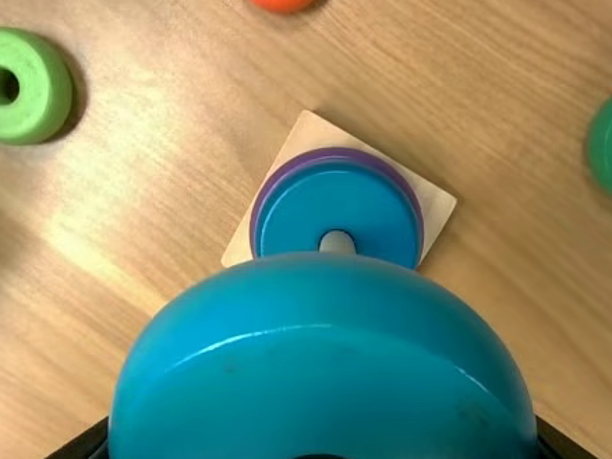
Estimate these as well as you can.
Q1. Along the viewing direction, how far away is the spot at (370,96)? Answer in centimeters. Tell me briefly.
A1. About 26.2 centimetres from the camera.

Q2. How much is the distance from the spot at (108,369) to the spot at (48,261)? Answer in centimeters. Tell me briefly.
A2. Estimated: 6.6 centimetres.

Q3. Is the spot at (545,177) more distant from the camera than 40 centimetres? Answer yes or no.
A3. no

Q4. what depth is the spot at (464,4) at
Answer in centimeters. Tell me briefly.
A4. 25.1 centimetres from the camera.

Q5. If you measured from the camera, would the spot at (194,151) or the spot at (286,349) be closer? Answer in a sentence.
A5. That would be the spot at (286,349).

